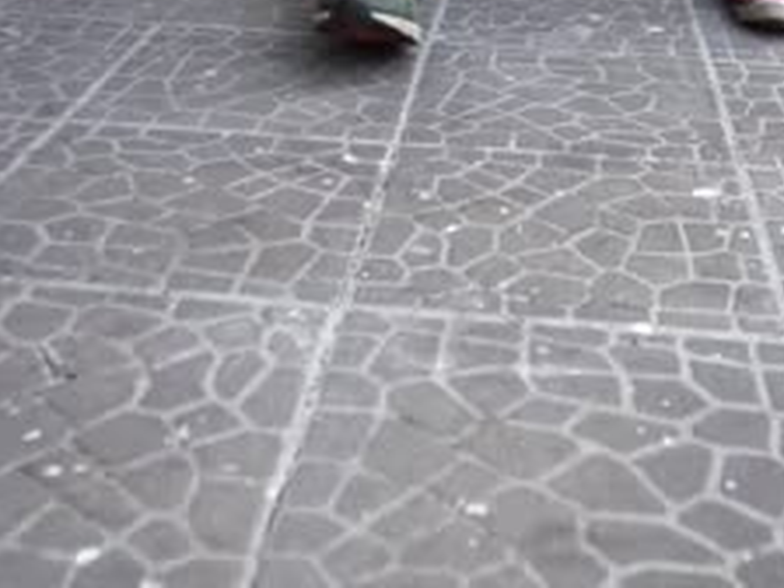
[request] camera to point <705, 365> longer than camera to the shoe sole located at <365, 26>? Yes or no?
[reply] no
[request] Report the point-to-point distance between the shoe sole located at <365, 26> and point <701, 264>. Use a full sentence.
[reply] The distance separating the shoe sole located at <365, 26> and point <701, 264> is roughly 0.53 m.
[request] Is distance camera to point <701, 264> smaller than 0.79 m? Yes or no?
[reply] no
[request] Is point <652, 267> more distant from the camera than 0.75 m? Yes or no?
[reply] yes
[request] Where along the depth axis is point <498, 302>, counting from the camera? Use a full sentence.
[reply] Looking through the camera, point <498, 302> is about 1.75 m away.
